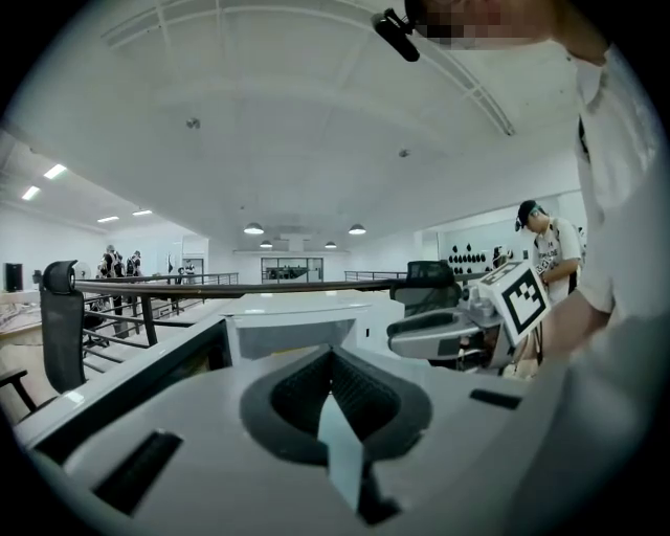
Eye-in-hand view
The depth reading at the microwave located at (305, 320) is 0.3 m.
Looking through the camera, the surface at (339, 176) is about 3.8 m away.
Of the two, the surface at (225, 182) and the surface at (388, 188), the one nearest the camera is the surface at (225, 182).
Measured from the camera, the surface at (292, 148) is 2.7 m away.
